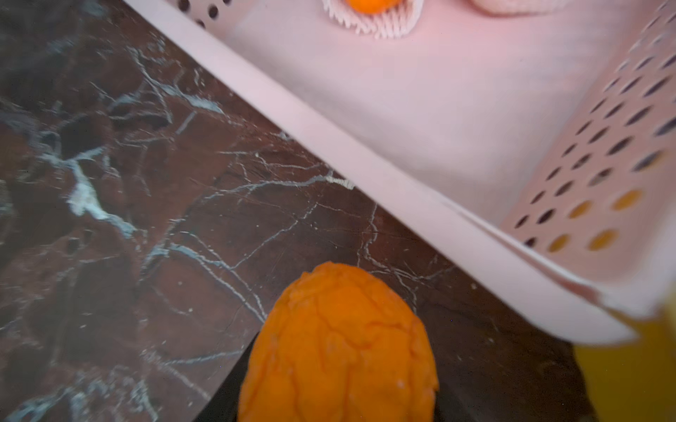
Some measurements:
distance camera pixel column 451, row 345
Answer in millimeters. Leave out the unit. 130
What depth does the camera see pixel column 452, row 289 at? Answer in millimeters. Leave out the unit. 136
Identify the one closer to the camera: pixel column 433, row 383 or pixel column 140, row 373. pixel column 433, row 383
is pixel column 238, row 261 closer than 300 mm to the camera
Reply YES or NO. YES.
Please verify whether the lens is less than 210 mm from pixel column 543, row 160. Reply YES or NO. YES.
what is distance of pixel column 214, row 181 to the camera
Answer in millimeters. Leave out the unit. 171
Can you estimate how far pixel column 140, row 373 is from pixel column 238, row 261? Answer in millimeters. Leave out the unit. 87
